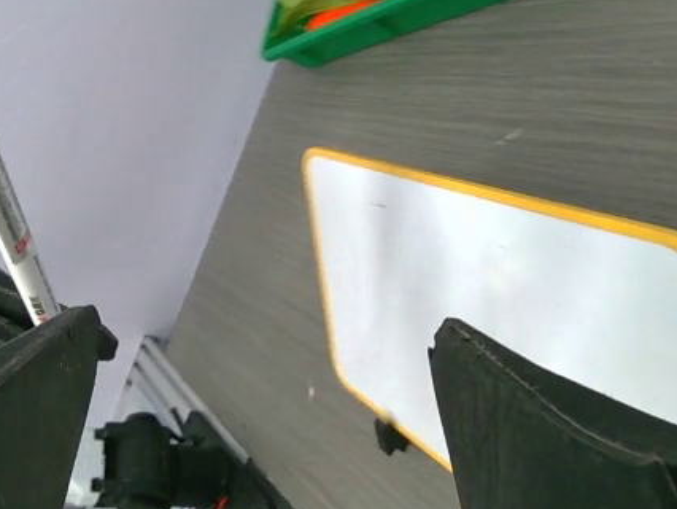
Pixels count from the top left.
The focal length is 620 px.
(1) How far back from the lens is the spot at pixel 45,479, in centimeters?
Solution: The spot at pixel 45,479 is at a depth of 11.1 centimeters.
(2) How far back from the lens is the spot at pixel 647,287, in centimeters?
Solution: The spot at pixel 647,287 is at a depth of 26.0 centimeters.
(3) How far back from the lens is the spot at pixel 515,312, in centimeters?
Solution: The spot at pixel 515,312 is at a depth of 33.1 centimeters.
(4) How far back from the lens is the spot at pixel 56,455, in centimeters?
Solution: The spot at pixel 56,455 is at a depth of 11.6 centimeters.
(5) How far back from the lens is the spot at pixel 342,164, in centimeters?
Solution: The spot at pixel 342,164 is at a depth of 42.4 centimeters.
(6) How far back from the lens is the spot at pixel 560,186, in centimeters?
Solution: The spot at pixel 560,186 is at a depth of 46.1 centimeters.
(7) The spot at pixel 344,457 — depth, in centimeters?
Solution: Along the camera's viewing axis, the spot at pixel 344,457 is 54.4 centimeters out.
